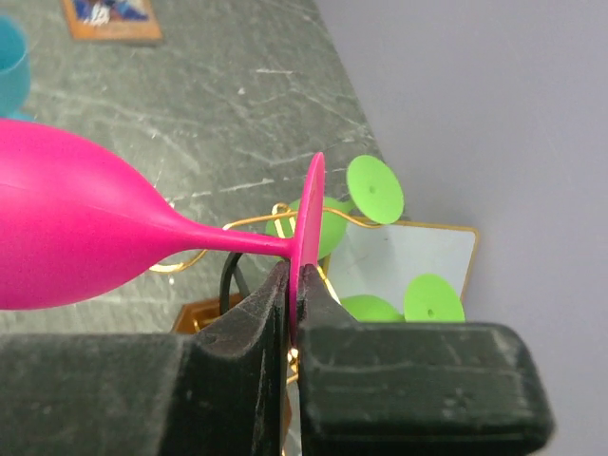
the depth at point (76, 219)?
A) 127mm
B) 203mm
C) 80mm
A
the depth at point (382, 36)?
A) 214mm
B) 395mm
C) 731mm
C
the depth at point (577, 360)?
A) 199mm
B) 393mm
C) 552mm
D) 280mm
C
the depth at point (270, 44)?
A) 344mm
B) 747mm
B
the depth at point (568, 361)?
A) 563mm
B) 264mm
C) 124mm
A
the depth at point (131, 60)?
A) 272mm
B) 590mm
B
